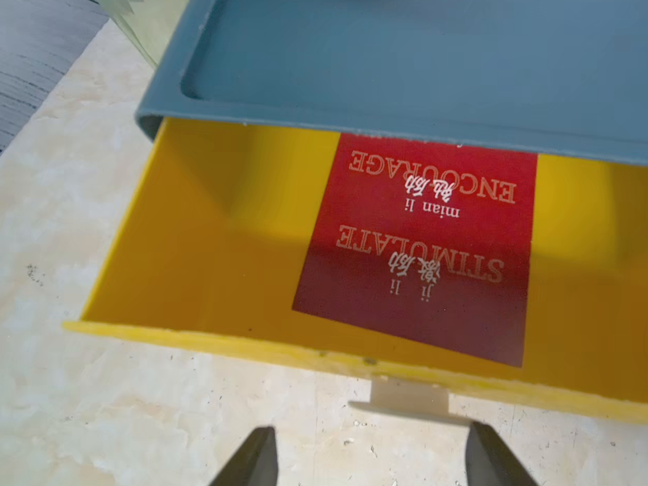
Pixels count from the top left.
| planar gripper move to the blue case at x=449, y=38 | right: 2.5 centimeters, up: 8.9 centimeters |
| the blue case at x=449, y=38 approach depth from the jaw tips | 7.3 centimeters |
